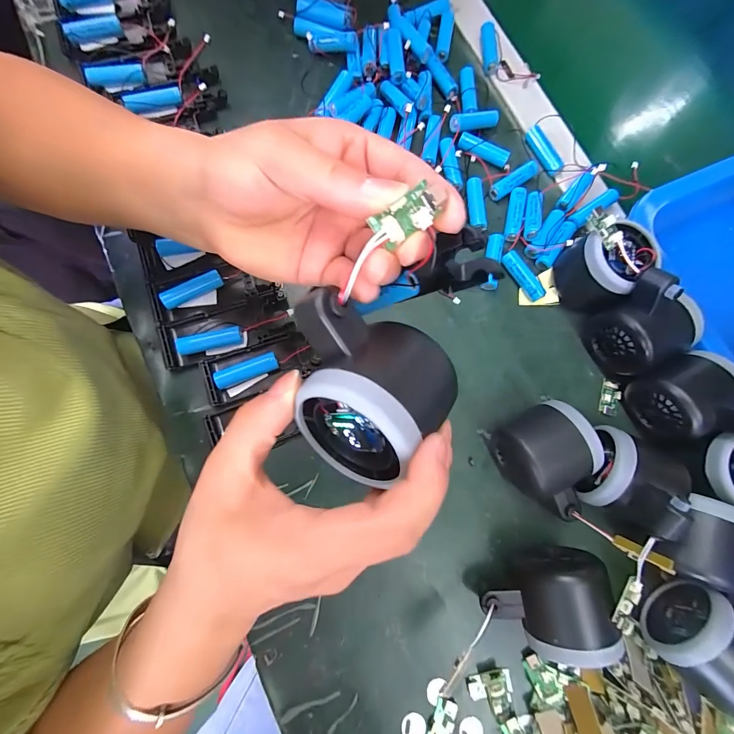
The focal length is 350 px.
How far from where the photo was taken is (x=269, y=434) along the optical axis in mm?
144

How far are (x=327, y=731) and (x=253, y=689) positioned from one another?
226 mm

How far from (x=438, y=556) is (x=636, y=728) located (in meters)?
0.157

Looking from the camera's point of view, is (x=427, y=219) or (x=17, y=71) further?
(x=17, y=71)

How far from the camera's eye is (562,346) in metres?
0.312

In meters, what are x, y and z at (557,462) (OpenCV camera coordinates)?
(0.134, 0.067, 0.250)

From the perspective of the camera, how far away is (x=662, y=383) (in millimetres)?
261

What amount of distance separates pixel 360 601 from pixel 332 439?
17.4 cm

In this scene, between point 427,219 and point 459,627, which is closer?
point 427,219

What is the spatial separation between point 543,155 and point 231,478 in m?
0.386

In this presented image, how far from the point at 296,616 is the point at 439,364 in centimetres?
22.5

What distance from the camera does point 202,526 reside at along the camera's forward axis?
0.140 metres

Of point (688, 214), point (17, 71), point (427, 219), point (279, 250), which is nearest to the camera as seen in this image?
point (427, 219)

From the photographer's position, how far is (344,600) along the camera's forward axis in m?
0.262

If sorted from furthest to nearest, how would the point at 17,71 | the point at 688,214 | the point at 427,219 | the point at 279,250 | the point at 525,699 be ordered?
the point at 688,214 → the point at 525,699 → the point at 17,71 → the point at 279,250 → the point at 427,219

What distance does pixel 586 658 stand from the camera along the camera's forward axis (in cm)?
21.1

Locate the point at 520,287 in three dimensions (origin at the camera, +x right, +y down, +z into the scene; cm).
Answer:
(13.7, -7.1, 31.6)

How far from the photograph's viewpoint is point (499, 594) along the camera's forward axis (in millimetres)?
244

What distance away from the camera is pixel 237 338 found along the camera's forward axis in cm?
28.6

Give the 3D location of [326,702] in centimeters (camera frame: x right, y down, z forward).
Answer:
(-2.8, 23.3, 24.6)

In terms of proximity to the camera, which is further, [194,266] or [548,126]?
[548,126]

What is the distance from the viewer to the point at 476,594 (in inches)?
10.78

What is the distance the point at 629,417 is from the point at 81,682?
415 millimetres
